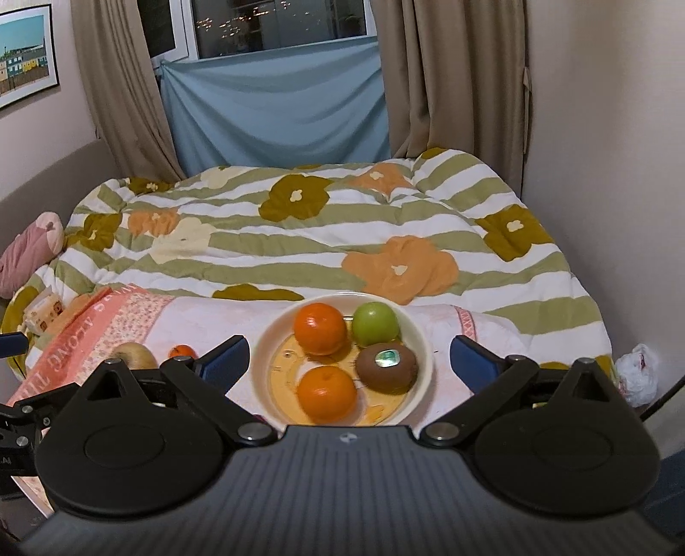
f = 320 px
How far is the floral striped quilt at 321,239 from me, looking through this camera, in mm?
887 mm
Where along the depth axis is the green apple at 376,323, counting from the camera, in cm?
34.2 cm
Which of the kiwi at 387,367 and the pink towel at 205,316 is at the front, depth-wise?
the kiwi
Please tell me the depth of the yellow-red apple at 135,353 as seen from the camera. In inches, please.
12.3 in
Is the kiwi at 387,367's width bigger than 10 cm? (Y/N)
N
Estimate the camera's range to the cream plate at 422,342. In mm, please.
334 mm
